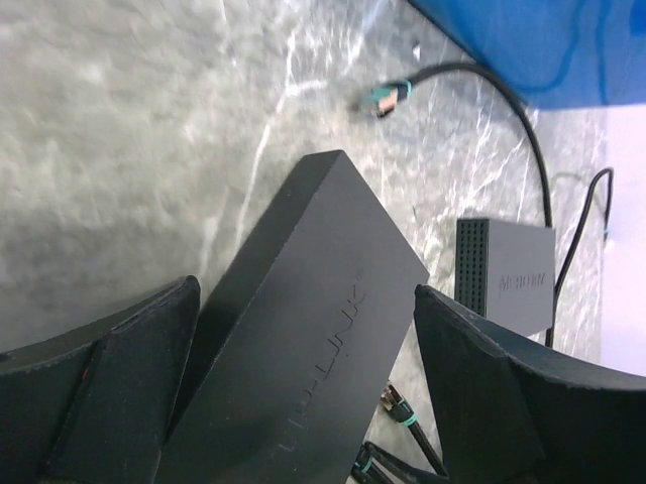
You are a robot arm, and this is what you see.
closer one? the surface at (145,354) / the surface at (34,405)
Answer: That's the surface at (34,405).
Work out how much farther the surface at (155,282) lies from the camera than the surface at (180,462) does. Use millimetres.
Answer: It's 23 mm farther away.
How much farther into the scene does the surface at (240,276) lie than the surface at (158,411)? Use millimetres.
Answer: The surface at (240,276) is farther by 38 mm.
